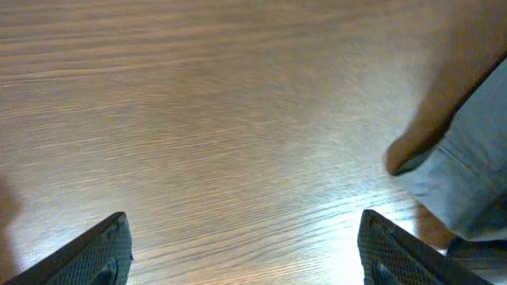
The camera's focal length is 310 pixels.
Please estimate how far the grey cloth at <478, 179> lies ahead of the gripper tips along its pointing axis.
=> Roughly 0.149 metres.
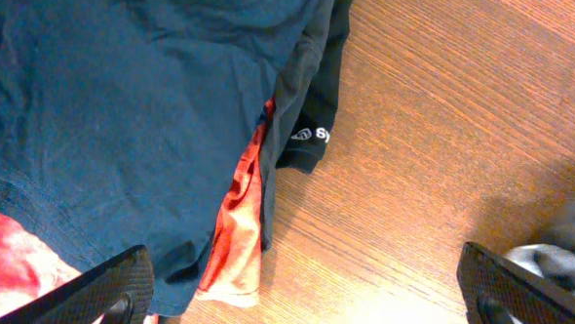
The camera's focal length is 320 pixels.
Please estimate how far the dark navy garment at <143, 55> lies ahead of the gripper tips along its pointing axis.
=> Roughly 0.161 metres.
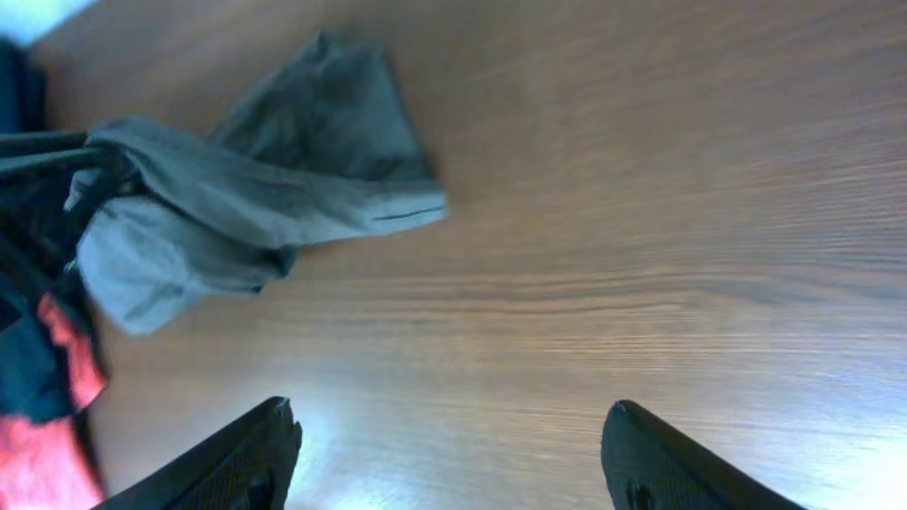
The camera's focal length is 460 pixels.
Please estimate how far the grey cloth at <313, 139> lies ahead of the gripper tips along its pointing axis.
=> Roughly 0.335 metres.
